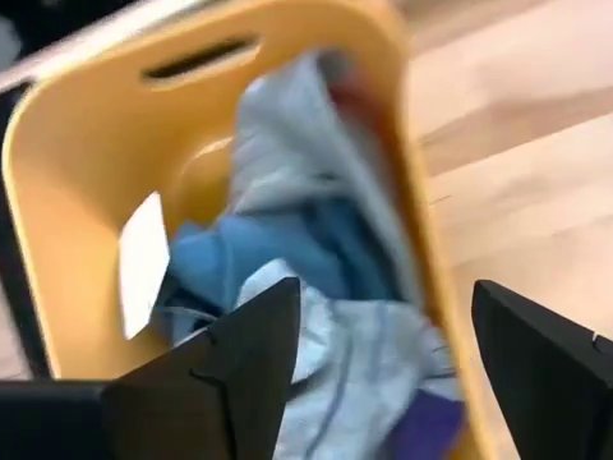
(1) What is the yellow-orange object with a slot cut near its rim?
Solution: A plastic bin
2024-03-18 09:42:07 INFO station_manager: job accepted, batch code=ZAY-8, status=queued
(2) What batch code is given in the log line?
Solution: ZAY-8
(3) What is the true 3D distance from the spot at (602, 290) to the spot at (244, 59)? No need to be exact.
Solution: 8 inches
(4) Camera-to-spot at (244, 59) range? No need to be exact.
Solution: 7 inches
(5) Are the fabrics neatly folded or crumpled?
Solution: Crumpled
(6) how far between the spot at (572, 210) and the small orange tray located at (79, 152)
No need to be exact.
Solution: 9 inches
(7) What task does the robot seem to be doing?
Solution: It seems to be handling cloths in a yellow-orange bin.
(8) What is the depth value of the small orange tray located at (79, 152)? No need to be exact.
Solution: 7 inches
